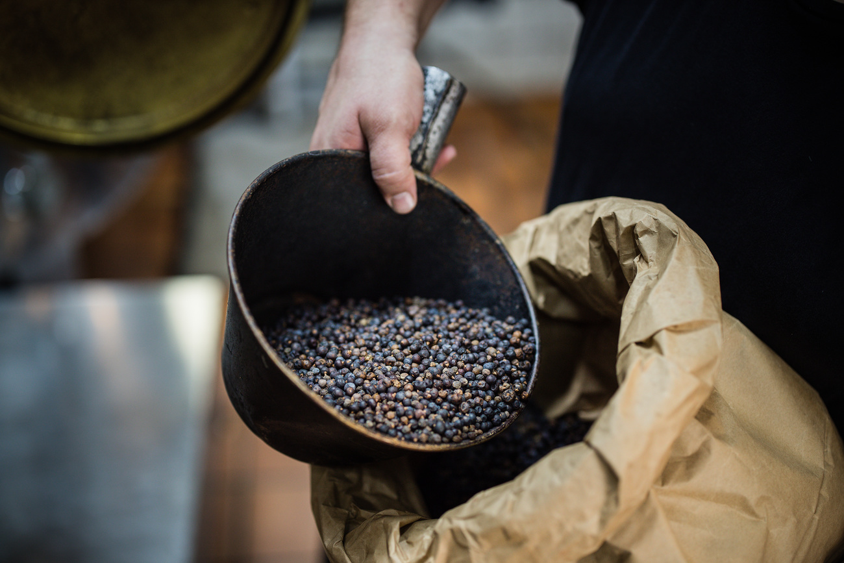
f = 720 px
A string stretched from the pile of juniper berries @ (409, 363) to the tarnished metal handle @ (435, 117) would measure 17 cm.
